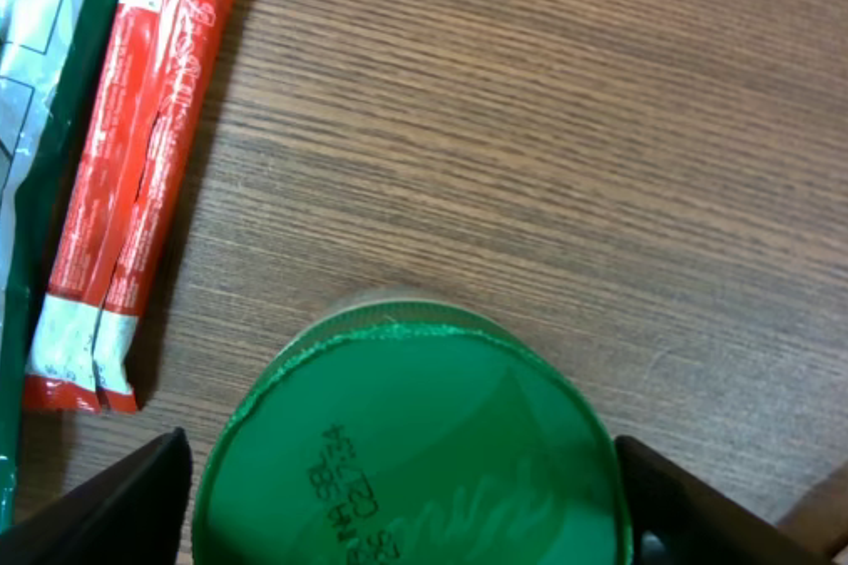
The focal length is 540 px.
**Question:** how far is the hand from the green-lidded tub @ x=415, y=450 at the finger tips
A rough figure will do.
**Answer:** 2 cm

